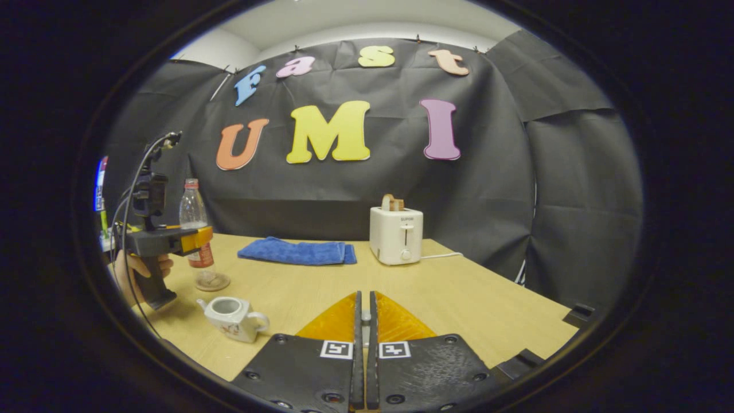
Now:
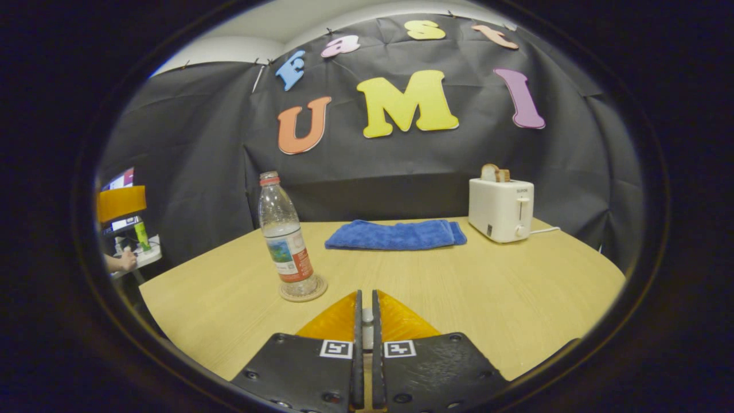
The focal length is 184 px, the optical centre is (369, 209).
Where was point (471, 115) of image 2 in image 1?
[384, 147]
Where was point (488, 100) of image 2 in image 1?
[404, 132]
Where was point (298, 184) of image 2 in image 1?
[225, 198]
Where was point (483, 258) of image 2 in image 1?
[364, 276]
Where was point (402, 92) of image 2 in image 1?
[327, 121]
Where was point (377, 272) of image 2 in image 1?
[270, 280]
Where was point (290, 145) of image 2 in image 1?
[225, 161]
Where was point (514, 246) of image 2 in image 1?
[401, 269]
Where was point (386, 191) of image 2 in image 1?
[296, 213]
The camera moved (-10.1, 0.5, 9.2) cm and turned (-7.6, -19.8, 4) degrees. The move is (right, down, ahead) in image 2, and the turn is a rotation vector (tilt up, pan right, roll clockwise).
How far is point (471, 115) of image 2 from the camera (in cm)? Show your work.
Same point in image 1: (384, 147)
Lens distortion: too large to triangulate
Depth by eye ≈ 49.5 cm
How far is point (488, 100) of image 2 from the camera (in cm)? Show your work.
Same point in image 1: (404, 132)
Lens distortion: too large to triangulate
Depth by eye ≈ 44.2 cm
